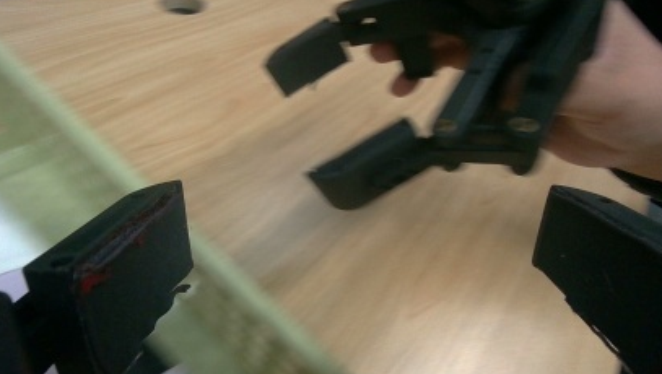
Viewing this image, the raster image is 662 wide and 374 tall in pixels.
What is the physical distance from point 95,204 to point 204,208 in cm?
6.4

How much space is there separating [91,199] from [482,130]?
220 millimetres

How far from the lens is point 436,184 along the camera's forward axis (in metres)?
0.306

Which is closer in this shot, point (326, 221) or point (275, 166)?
point (326, 221)

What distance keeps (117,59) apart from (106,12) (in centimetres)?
8.6

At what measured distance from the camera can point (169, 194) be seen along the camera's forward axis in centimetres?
8.0

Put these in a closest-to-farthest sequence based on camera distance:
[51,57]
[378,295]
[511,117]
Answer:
[511,117]
[378,295]
[51,57]

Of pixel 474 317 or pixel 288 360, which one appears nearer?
pixel 288 360

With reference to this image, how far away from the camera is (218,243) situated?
0.230 m

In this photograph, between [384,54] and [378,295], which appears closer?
[384,54]

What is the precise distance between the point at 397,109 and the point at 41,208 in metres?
0.301

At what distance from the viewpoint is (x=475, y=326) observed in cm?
23.1

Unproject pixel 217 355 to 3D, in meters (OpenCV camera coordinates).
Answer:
(-0.060, 0.088, 0.184)

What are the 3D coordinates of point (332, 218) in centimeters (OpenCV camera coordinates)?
(0.1, 2.3, 26.1)

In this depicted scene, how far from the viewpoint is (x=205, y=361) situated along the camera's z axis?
18.1cm

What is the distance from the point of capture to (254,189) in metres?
0.262

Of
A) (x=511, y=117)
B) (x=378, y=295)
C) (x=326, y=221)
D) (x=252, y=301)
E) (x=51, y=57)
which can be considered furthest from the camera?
(x=51, y=57)

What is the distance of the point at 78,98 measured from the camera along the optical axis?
281 mm

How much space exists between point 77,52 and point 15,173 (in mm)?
145

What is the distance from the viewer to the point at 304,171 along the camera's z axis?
0.929 ft

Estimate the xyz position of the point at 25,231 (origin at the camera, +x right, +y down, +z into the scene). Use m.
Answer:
(-0.180, 0.026, 0.205)

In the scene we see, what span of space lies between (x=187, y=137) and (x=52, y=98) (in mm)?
113

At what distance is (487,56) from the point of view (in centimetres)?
12.3
